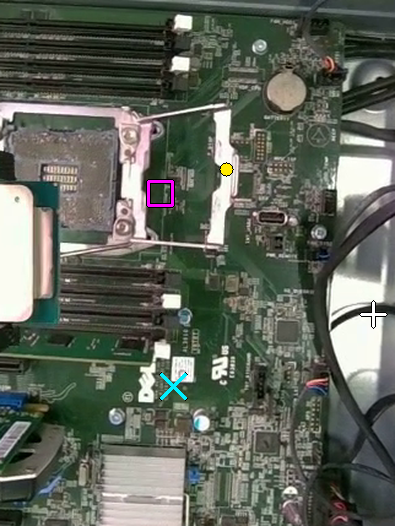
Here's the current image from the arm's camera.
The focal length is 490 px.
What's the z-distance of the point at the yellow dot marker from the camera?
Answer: Around 24.7 cm.
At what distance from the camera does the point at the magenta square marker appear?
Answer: It's about 24.9 cm away.
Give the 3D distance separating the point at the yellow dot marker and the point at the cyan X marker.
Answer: roughly 11.5 cm
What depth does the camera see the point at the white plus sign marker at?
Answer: About 26.9 cm from the camera.
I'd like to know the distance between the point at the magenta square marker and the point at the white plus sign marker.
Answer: It's about 13.3 cm.
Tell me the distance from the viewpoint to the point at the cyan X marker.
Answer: The camera is 25.7 cm from the point at the cyan X marker.
